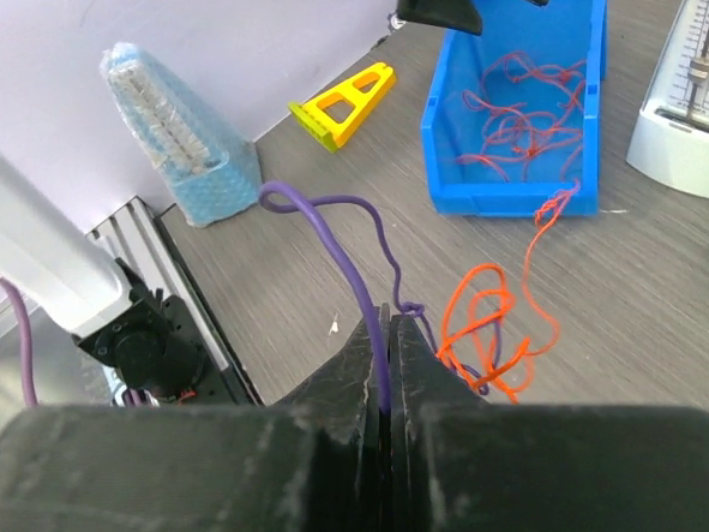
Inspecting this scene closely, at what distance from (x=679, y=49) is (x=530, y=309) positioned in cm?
24.0

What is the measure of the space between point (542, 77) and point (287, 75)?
37.5 cm

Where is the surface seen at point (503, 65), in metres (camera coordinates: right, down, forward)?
(0.174, -0.234, 0.589)

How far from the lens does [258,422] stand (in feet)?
0.113

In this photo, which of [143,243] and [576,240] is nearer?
[576,240]

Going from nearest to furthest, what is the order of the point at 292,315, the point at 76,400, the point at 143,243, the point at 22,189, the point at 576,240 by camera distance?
1. the point at 22,189
2. the point at 576,240
3. the point at 292,315
4. the point at 76,400
5. the point at 143,243

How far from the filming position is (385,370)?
9.7 cm

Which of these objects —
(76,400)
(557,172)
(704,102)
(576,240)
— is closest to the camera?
(704,102)

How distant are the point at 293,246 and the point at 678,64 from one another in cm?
41.6

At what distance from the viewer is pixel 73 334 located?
435mm

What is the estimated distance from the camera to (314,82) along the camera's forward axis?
2.627 feet

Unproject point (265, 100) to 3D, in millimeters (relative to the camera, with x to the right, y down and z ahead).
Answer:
(-129, -244, 776)

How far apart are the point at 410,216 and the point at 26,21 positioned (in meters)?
0.461

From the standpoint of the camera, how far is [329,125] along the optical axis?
0.661 metres

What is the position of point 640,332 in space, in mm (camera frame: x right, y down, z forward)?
(236, 55, 408)

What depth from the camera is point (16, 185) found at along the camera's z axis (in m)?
0.359

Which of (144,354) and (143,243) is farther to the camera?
(143,243)

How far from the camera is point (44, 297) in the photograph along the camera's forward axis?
0.405 meters

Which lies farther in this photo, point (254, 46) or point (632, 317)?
point (254, 46)

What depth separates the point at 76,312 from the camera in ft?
1.385

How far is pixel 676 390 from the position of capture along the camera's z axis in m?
0.377

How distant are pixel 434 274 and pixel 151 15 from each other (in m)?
0.461

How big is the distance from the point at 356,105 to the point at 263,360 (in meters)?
0.337
